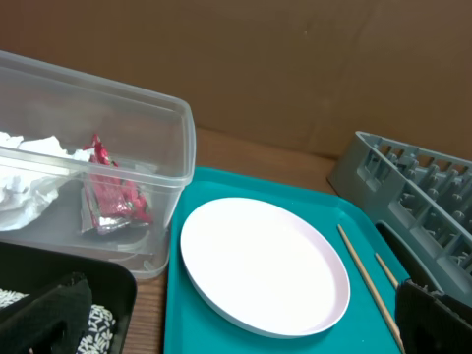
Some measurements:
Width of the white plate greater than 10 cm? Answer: Yes.
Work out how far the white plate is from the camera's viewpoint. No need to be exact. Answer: It's roughly 34 cm from the lens.
